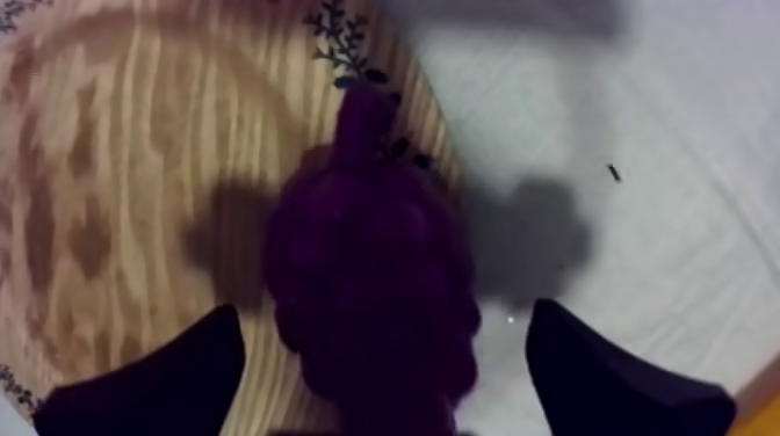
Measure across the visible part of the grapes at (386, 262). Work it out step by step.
Real size ≈ 5.5 cm
Edge pixels: (270, 292), (466, 243)
Apparent size = sqrt((466 - 270)^2 + (292 - 243)^2) = 202 px
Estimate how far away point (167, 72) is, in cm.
15.1
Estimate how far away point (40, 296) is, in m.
0.175
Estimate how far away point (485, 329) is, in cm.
17.6
